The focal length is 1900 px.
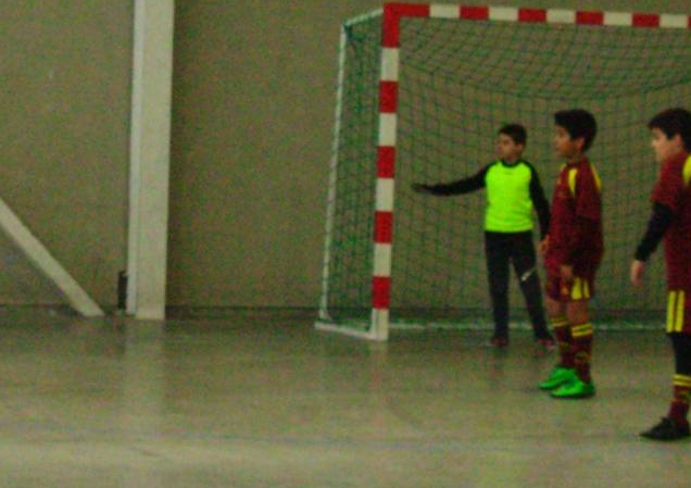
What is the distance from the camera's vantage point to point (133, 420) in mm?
9977

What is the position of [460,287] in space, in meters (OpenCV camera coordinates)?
(1.07, 0.41, 17.97)

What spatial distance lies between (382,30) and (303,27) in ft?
6.96

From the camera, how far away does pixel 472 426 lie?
33.3 ft

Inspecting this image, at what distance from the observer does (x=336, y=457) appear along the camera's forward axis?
352 inches

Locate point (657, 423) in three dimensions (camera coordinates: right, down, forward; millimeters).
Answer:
(1660, 955, 10266)

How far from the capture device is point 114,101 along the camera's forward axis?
17021 mm

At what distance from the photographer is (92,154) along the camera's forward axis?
1704 centimetres

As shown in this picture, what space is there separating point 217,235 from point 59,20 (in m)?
2.42

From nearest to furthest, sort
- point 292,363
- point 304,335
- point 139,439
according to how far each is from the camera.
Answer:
point 139,439
point 292,363
point 304,335

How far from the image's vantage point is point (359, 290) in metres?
17.4

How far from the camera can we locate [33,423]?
975cm

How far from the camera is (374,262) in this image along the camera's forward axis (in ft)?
51.1

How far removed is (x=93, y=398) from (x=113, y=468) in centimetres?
260

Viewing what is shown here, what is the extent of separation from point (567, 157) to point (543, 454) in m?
2.66

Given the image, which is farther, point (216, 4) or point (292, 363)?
point (216, 4)

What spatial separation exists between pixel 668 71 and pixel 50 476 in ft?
38.2

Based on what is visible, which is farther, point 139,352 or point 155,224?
point 155,224

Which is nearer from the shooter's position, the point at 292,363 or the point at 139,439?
the point at 139,439

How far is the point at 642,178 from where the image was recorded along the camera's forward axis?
60.9ft

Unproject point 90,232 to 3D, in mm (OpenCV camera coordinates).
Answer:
(-2305, -108, 17121)

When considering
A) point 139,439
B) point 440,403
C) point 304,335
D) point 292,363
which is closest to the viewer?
point 139,439

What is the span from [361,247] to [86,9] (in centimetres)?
328
